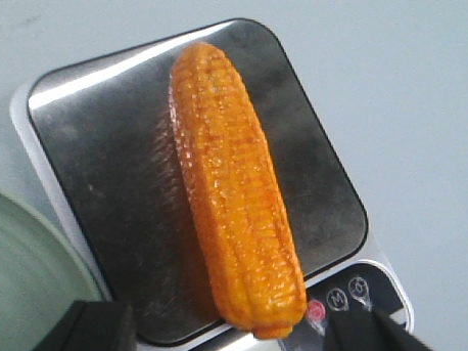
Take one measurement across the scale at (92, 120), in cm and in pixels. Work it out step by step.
Physical span ≈ 13.6 cm
Edge pixels: (99, 283), (341, 167)
Span in pixels = sqrt((341 - 99)^2 + (283 - 167)^2) = 268 px
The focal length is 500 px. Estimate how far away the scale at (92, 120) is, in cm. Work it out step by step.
Distance from the camera = focal length * physical span / span in pixels = 500 * 13.6 / 268 = 25.4 cm
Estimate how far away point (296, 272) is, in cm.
20.4
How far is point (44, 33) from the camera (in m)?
0.28
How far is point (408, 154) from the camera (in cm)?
32.4
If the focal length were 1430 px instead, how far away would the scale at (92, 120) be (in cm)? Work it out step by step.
Distance from the camera = focal length * physical span / span in pixels = 1430 * 13.6 / 268 = 72.6 cm
